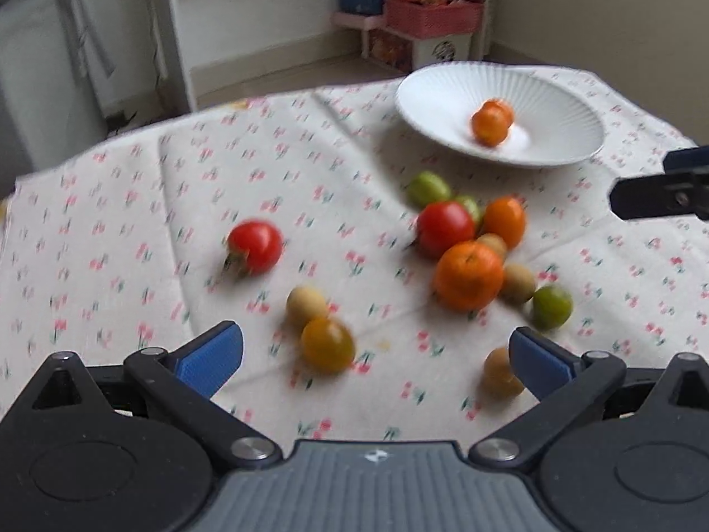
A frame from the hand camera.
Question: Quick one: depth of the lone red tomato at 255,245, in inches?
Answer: That's 10.3 inches.

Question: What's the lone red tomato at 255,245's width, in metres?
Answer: I'd estimate 0.037 metres.

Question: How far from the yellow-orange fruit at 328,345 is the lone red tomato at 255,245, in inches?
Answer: Best guess: 3.4 inches.

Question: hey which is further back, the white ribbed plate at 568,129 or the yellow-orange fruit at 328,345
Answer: The white ribbed plate is farther.

